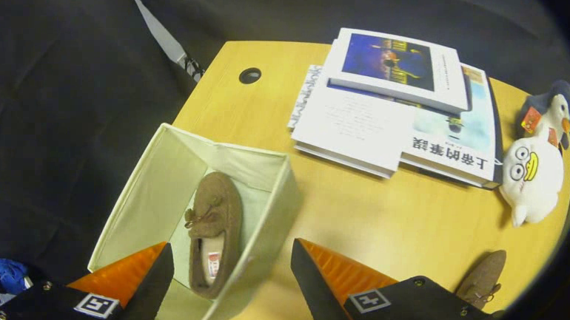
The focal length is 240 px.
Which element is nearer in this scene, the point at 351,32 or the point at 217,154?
the point at 217,154

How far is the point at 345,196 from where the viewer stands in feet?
1.287

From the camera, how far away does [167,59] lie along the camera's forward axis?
0.821m

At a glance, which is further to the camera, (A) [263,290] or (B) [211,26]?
(B) [211,26]

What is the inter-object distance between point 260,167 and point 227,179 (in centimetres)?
10.9

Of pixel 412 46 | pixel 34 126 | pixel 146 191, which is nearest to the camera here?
pixel 146 191

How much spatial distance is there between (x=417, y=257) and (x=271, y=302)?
25.1 centimetres

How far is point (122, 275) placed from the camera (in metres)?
0.086

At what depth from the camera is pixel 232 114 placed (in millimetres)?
520

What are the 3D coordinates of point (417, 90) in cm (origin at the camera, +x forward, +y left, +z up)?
(33.3, -21.8, 12.0)

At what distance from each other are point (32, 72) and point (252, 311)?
2.943 ft

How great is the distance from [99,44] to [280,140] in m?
0.694

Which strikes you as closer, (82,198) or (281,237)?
(281,237)

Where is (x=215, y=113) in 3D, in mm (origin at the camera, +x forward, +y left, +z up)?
(536, 158, 125)

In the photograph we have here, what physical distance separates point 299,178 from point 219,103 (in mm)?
291

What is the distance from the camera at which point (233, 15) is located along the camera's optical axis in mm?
567

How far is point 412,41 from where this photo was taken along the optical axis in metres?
0.376

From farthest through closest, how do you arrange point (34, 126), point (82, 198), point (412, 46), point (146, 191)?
point (82, 198), point (34, 126), point (412, 46), point (146, 191)

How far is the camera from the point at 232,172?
38.8 cm

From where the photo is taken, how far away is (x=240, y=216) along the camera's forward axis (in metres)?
0.376

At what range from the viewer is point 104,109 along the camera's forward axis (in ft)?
2.119

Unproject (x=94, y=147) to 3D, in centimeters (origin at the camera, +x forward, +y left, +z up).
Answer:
(66.0, 66.1, 4.5)

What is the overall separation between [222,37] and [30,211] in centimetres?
97.1
